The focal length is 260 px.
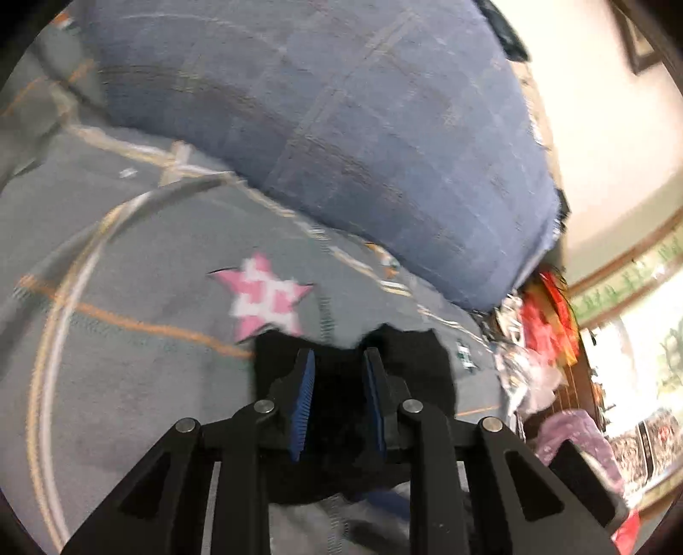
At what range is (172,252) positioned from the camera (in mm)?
181

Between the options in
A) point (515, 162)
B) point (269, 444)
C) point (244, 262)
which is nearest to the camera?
point (269, 444)

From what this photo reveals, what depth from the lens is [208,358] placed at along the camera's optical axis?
16.5cm

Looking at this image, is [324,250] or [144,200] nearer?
[144,200]

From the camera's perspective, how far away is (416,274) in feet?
1.718

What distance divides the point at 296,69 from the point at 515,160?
431 mm

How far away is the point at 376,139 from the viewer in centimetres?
29.3

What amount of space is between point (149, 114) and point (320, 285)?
0.284 meters

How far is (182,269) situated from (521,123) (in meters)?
0.564

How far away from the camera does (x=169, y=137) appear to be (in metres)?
0.212

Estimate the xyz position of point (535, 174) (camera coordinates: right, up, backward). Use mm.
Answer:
(443, 253, -432)

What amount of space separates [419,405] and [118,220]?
222 millimetres

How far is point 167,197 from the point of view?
0.623ft

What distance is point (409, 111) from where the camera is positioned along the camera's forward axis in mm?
275

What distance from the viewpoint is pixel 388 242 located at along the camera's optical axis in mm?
436

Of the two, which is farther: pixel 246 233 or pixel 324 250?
pixel 324 250

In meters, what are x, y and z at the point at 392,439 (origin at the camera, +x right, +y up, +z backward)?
(0.015, -0.045, -0.066)

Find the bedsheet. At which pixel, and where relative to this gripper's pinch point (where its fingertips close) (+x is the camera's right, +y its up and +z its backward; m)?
[127, 384], offset (-0.133, -0.026, 0.015)
